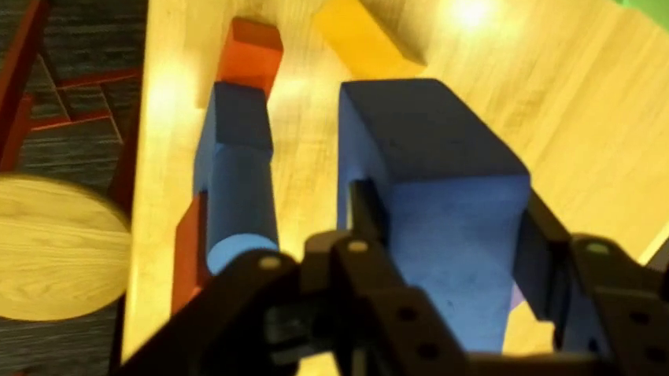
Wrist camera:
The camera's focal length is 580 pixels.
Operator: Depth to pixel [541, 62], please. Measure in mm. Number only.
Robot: 489
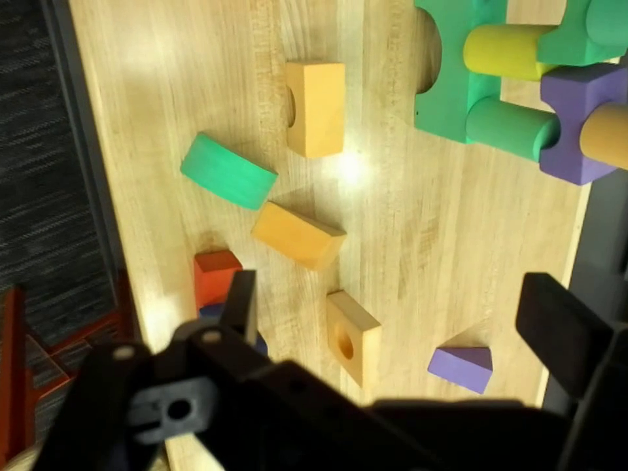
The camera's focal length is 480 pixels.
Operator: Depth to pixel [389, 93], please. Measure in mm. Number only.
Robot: 467
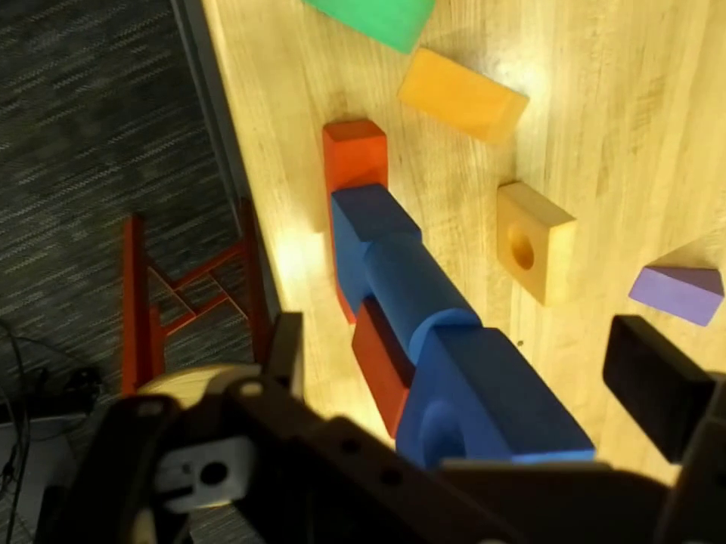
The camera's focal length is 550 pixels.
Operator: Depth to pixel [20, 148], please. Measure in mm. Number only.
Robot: 1216
